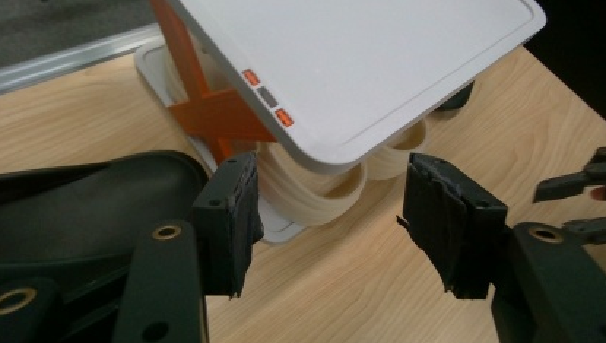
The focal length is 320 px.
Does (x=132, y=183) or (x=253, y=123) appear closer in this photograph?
(x=253, y=123)

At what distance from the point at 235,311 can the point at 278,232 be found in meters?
0.074

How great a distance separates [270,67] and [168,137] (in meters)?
0.196

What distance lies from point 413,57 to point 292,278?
0.668 ft

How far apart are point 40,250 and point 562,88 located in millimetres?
694

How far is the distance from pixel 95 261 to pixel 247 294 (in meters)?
0.118

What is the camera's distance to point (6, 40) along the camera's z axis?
1.061m

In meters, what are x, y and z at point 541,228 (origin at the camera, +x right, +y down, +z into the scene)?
(0.052, 0.013, 0.069)

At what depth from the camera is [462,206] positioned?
75 millimetres

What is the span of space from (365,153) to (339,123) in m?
0.020

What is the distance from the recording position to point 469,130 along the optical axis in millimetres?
416

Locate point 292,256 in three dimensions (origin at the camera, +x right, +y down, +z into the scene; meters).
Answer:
(-0.010, 0.078, 0.292)

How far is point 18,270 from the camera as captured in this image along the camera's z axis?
197 millimetres

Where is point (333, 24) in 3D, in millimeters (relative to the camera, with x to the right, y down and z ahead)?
(18, -85, 183)

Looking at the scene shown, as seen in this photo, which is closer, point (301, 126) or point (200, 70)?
point (301, 126)

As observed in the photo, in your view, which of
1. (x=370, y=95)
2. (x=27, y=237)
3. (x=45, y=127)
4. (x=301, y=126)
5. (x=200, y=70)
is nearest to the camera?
(x=301, y=126)

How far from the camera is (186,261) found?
0.062 m

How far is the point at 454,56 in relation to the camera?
0.649 feet

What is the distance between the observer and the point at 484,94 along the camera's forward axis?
1.493 feet

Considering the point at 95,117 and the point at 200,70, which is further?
the point at 95,117

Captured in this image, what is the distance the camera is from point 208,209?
73 mm

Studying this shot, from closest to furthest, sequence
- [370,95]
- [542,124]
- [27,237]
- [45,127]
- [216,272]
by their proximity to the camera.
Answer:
[216,272], [370,95], [27,237], [45,127], [542,124]

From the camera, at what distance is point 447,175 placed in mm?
86
